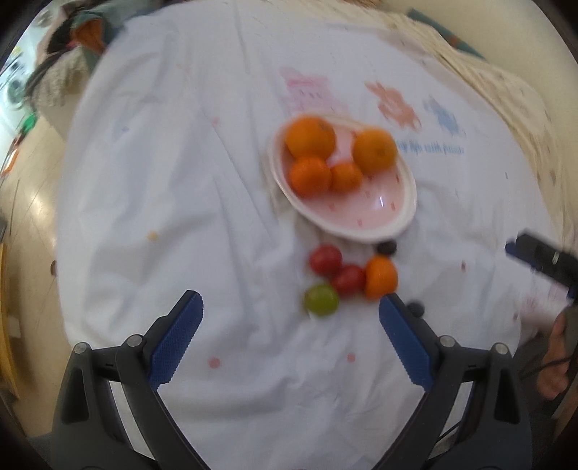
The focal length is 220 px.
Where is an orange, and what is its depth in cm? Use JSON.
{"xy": [374, 150], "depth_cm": 24.4}
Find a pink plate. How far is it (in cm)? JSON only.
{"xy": [376, 213], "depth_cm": 26.2}
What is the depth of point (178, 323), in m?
0.079
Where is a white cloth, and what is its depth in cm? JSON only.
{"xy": [165, 208], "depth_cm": 18.8}
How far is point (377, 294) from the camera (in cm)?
19.9
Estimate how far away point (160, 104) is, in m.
0.242
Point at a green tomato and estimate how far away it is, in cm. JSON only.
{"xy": [320, 299], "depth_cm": 18.7}
